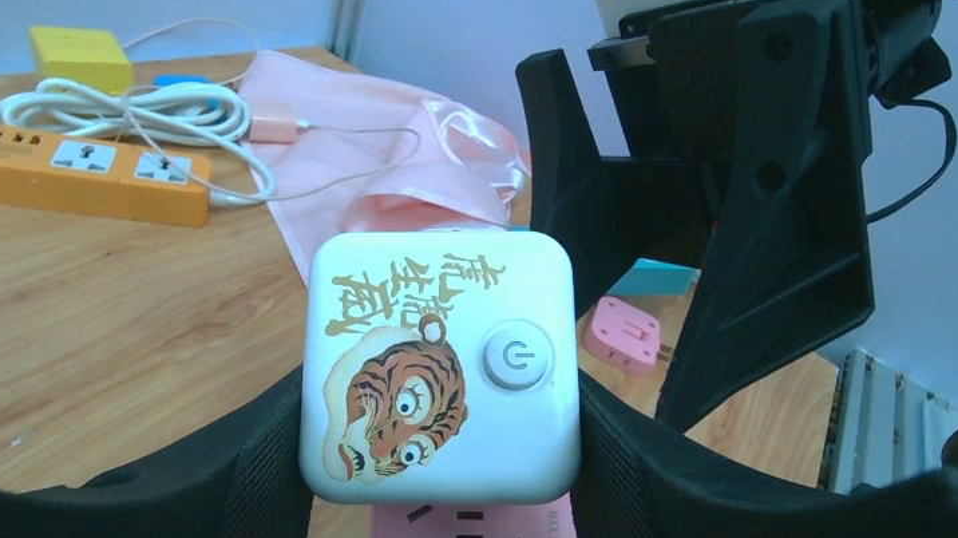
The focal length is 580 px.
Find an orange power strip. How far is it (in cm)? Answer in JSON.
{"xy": [15, 167], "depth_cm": 36.4}
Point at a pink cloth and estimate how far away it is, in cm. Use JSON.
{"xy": [452, 188], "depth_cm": 46.0}
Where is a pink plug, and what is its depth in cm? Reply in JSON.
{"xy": [621, 335], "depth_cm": 44.7}
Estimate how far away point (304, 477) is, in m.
0.112
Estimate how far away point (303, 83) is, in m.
0.613
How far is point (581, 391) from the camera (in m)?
0.124
